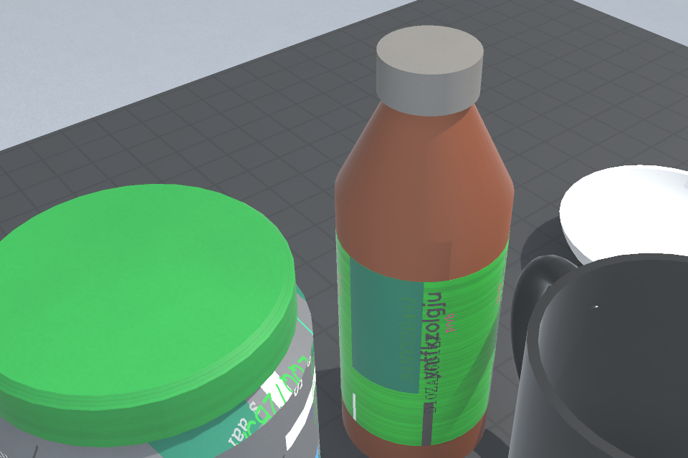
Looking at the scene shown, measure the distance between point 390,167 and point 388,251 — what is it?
25mm

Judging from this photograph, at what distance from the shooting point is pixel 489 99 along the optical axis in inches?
20.91

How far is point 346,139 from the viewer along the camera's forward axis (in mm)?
499

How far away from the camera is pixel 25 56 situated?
2388 mm

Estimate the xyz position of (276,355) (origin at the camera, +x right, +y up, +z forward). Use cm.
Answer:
(-1.4, -2.7, 18.7)

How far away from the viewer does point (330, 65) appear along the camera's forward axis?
0.569 metres

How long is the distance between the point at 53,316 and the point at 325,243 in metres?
0.248

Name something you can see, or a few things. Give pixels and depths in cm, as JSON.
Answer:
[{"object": "mug", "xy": [601, 358], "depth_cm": 28.1}]

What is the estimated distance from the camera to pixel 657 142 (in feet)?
1.608

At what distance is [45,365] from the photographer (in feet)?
0.568

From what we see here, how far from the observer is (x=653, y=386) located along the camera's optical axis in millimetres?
288

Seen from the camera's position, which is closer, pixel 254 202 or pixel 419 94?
pixel 419 94

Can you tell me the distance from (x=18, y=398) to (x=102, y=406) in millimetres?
17

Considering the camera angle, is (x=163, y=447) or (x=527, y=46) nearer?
(x=163, y=447)

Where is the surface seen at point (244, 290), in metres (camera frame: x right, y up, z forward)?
(-0.021, -0.013, 0.189)

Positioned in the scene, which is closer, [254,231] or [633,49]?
[254,231]

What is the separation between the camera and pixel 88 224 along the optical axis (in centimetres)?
20.8

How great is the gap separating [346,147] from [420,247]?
0.243 metres
